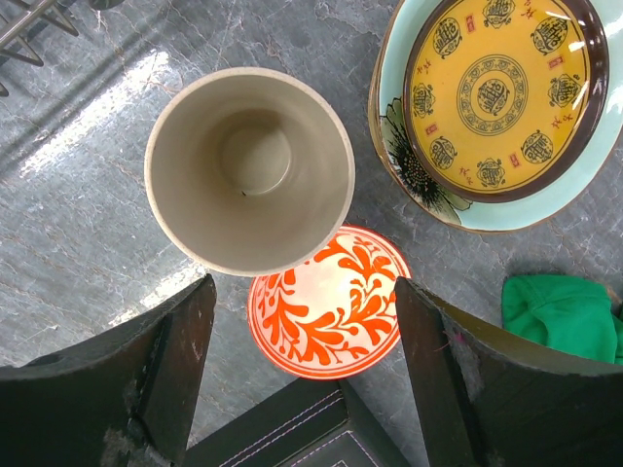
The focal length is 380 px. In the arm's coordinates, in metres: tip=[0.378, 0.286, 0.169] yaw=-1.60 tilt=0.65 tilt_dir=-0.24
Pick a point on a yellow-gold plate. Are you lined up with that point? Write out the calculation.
Yellow-gold plate: pixel (507, 77)
Where the gripper would land if lowered straight down: (296, 268)
Gap right in the image ≈ 0.165 m
Gap up in the image ≈ 0.102 m
Image right, in the arm's axes = (cos(yaw), sin(yaw)) = (cos(-1.60), sin(-1.60)) = (-0.029, -1.000)
Image up, in the arm's axes = (-sin(yaw), cos(yaw)) = (1.000, -0.029)
Move = gap right × image right + gap up × image up = 0.165 × (-0.029, -1.000) + 0.102 × (1.000, -0.029) = (0.097, -0.168) m
New position = tip + move = (0.378, 0.286) + (0.097, -0.168) = (0.475, 0.118) m
Distance to move = √(0.097² + (-0.168)²) = 0.194 m
Lined up (within 0.02 m)? 0.194 ≥ 0.02, so no
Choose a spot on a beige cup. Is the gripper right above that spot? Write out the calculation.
Beige cup: pixel (249, 161)
Where the gripper would land if lowered straight down: (296, 268)
Gap right in the image ≈ -0.017 m
Gap up in the image ≈ 0.044 m
Image right, in the arm's axes = (cos(yaw), sin(yaw)) = (cos(-1.60), sin(-1.60)) = (-0.029, -1.000)
Image up, in the arm's axes = (-sin(yaw), cos(yaw)) = (1.000, -0.029)
Move = gap right × image right + gap up × image up = -0.017 × (-0.029, -1.000) + 0.044 × (1.000, -0.029) = (0.044, 0.016) m
New position = tip + move = (0.378, 0.286) + (0.044, 0.016) = (0.422, 0.302) m
Distance to move = √(0.044² + 0.016²) = 0.047 m
Lined up (within 0.02 m)? 0.047 ≥ 0.02, so no
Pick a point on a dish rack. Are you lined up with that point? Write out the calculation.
Dish rack: pixel (20, 53)
Where the gripper would land if lowered straight down: (296, 268)
Gap right in the image ≈ -0.160 m
Gap up in the image ≈ 0.113 m
Image right, in the arm's axes = (cos(yaw), sin(yaw)) = (cos(-1.60), sin(-1.60)) = (-0.029, -1.000)
Image up, in the arm's axes = (-sin(yaw), cos(yaw)) = (1.000, -0.029)
Move = gap right × image right + gap up × image up = -0.160 × (-0.029, -1.000) + 0.113 × (1.000, -0.029) = (0.118, 0.157) m
New position = tip + move = (0.378, 0.286) + (0.118, 0.157) = (0.496, 0.443) m
Distance to move = √(0.118² + 0.157²) = 0.196 m
Lined up (within 0.02 m)? 0.196 ≥ 0.02, so no
